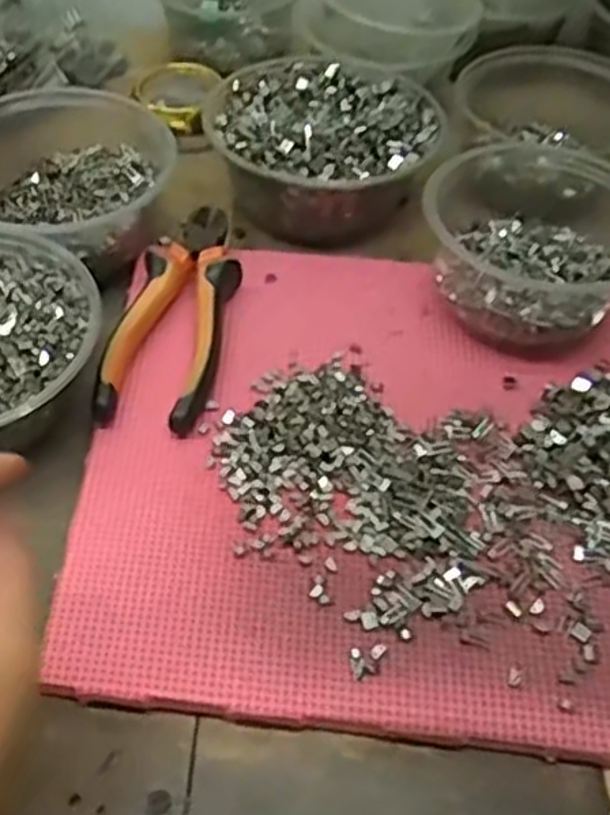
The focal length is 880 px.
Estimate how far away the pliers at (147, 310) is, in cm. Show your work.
Opposite edges: (224, 212), (168, 426)
Physical size parallel to the image plane ~ 11.6 cm
Apparent size = sqrt((224 - 168)**2 + (426 - 212)**2) = 221 px
Depth = focal length * physical size / apparent size = 880 * 11.6 / 221 = 46.2 cm
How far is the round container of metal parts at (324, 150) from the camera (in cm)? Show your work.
Opposite edges: (202, 128), (447, 128)
Physical size parallel to the image plane ~ 15.0 cm
Apparent size = 447 - 202 = 245 px
Depth = focal length * physical size / apparent size = 880 * 15.0 / 245 = 53.9 cm
